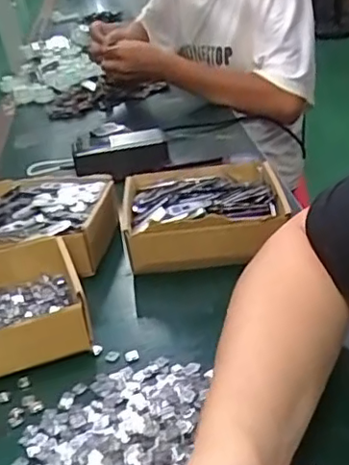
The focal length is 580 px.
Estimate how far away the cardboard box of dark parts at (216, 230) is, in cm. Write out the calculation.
Endpoints: (120, 229), (293, 210)
Actual span ~ 19.4 cm
Span in the image = sqrt((293 - 120)**2 + (229 - 210)**2) = 174 px
Depth = focal length * actual span / span in the image = 580 * 19.4 / 174 = 64.7 cm
